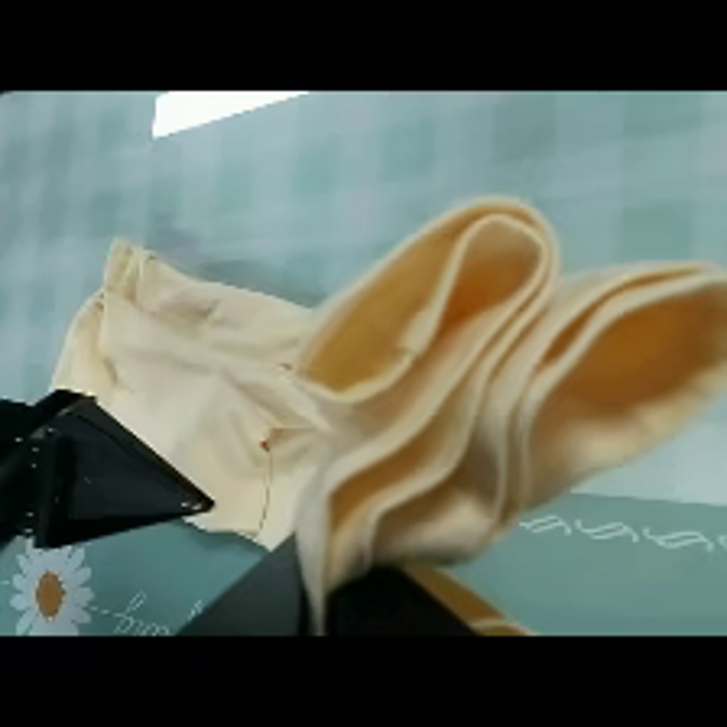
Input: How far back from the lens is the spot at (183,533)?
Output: 560 millimeters.
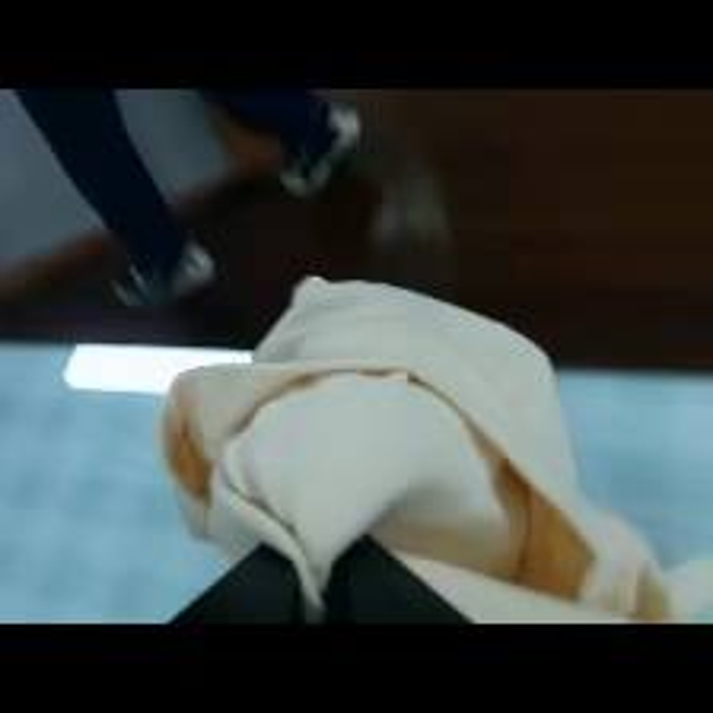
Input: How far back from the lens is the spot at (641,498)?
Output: 508 millimeters.
